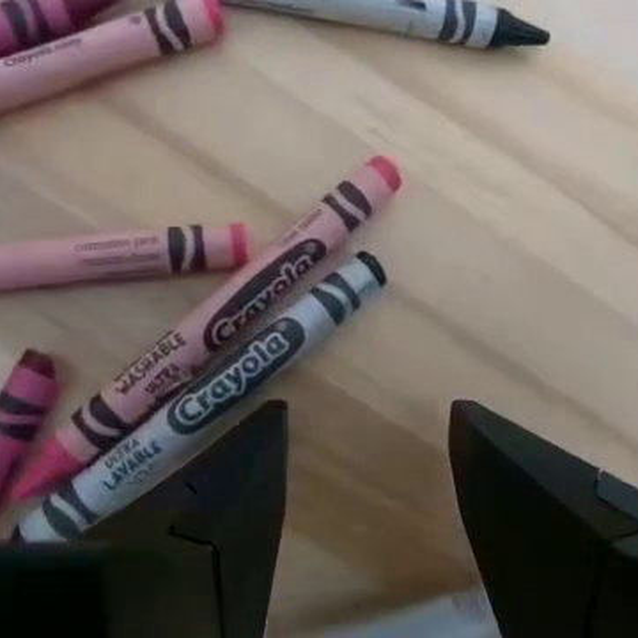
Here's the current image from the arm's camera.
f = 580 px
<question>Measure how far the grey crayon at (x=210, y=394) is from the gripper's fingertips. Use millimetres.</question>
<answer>32 mm</answer>
